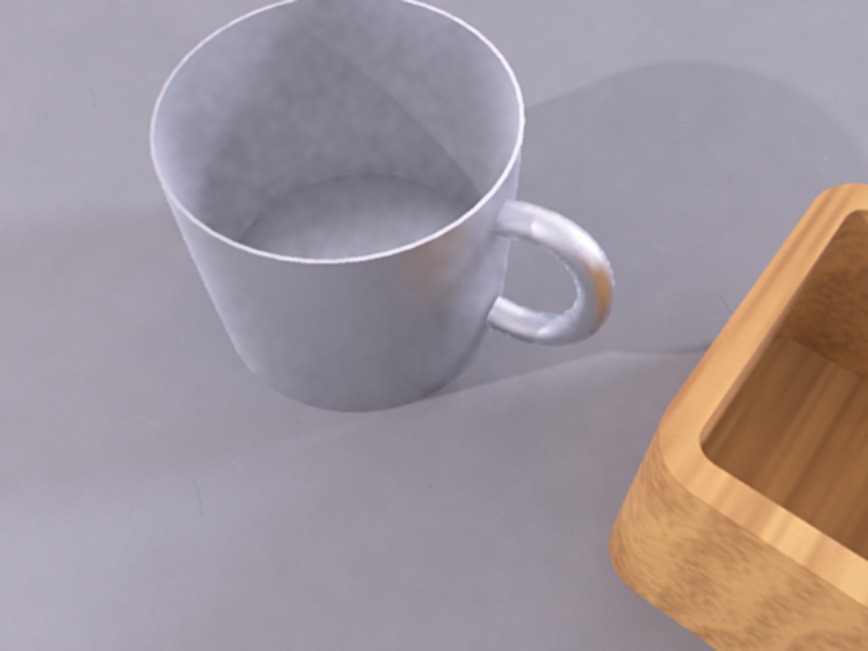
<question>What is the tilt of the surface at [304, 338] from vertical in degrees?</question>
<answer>1</answer>
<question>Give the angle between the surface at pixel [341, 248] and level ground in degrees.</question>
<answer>0</answer>
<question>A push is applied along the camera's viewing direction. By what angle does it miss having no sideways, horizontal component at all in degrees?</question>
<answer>32</answer>
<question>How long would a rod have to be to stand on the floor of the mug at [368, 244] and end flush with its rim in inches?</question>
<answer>2.9</answer>
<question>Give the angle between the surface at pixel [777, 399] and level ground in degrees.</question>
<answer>0</answer>
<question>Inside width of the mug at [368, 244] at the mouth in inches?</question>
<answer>3.7</answer>
